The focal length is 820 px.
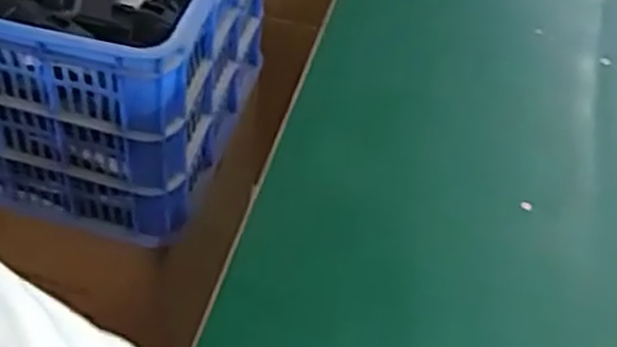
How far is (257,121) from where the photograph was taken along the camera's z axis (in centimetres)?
131.6

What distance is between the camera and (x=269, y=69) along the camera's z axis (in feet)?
4.285

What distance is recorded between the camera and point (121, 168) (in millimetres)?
894

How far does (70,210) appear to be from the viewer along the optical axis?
3.146 feet

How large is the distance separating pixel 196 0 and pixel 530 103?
33.9 centimetres

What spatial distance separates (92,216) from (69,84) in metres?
0.196

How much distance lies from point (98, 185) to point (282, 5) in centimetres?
47.3

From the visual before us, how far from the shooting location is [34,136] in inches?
35.34

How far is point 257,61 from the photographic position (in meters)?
1.195

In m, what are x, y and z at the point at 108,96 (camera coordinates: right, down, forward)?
(-0.204, -0.078, 0.818)

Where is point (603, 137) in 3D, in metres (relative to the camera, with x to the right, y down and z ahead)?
(0.234, -0.030, 0.672)

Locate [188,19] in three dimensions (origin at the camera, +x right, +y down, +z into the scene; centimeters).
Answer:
(-11.9, -15.3, 79.6)

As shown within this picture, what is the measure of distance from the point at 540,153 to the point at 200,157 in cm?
47.1

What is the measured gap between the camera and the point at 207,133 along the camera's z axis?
3.287 ft

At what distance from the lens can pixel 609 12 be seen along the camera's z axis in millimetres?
770

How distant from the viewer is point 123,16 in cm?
85.7
